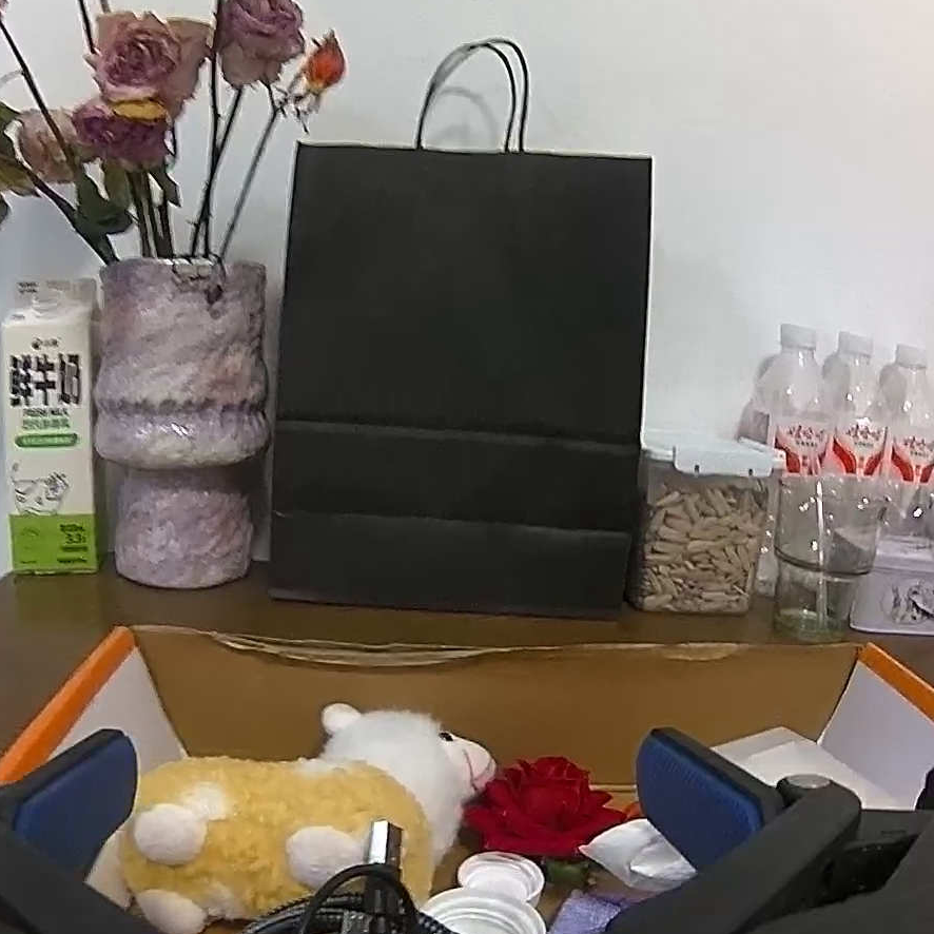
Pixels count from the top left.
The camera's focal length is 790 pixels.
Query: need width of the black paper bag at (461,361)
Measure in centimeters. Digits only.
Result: 25.0
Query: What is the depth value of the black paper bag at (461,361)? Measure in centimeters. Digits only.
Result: 52.5
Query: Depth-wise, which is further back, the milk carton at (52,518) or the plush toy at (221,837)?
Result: milk carton
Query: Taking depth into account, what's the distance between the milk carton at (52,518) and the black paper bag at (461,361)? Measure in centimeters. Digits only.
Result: 33.6
